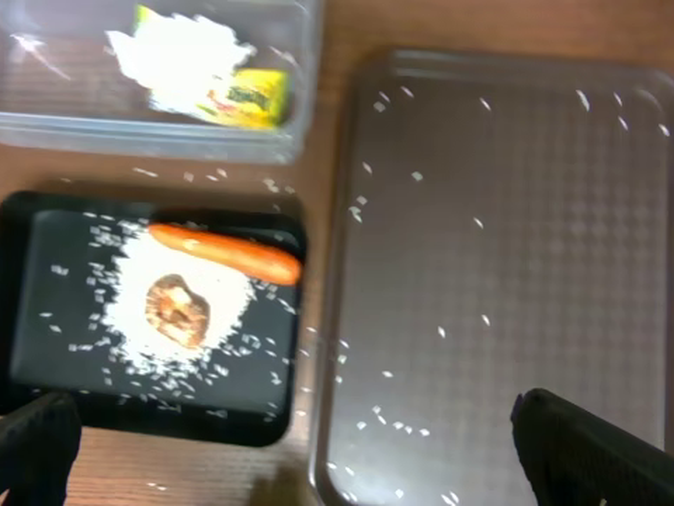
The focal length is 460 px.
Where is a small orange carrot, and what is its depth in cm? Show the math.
Pixel: (264, 262)
Edge pixels: (151, 224), (300, 274)
Apparent size = sqrt((300 - 151)^2 + (274 - 224)^2) = 157 px
Actual size ≈ 13.9 cm
Distance from the camera = focal length * actual size / apparent size = 460 * 13.9 / 157 = 40.7 cm
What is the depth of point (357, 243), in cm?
40.1
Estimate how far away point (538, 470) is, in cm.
8.8
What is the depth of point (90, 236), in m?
0.416
